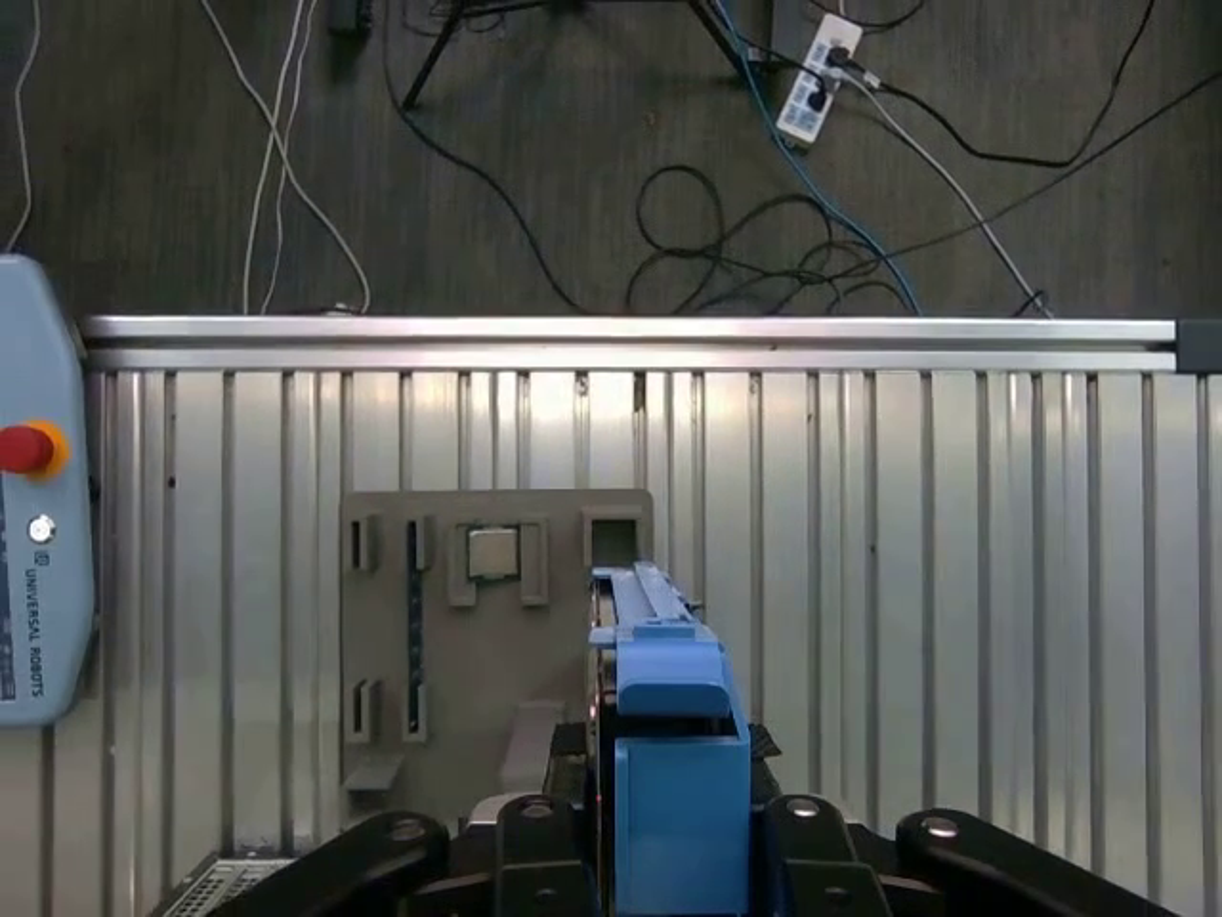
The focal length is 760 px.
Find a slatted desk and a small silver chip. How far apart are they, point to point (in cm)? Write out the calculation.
Slatted desk: pixel (955, 575), depth ≈ 52.5 cm
Small silver chip: pixel (493, 554), depth ≈ 49.8 cm
Offset in the image plane ≈ 31.7 cm
Depth offset = 52.5 - 49.8 = 2.7 cm
Distance = √(offset in the image plane² + depth offset²) = √(31.7² + 2.7²) = 31.8 cm
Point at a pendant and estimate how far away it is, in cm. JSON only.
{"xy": [39, 537], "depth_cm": 46.8}
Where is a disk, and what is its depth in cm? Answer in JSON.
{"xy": [673, 698], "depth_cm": 12.4}
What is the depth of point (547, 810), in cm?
11.0
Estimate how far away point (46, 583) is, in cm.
46.9
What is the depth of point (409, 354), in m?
0.516
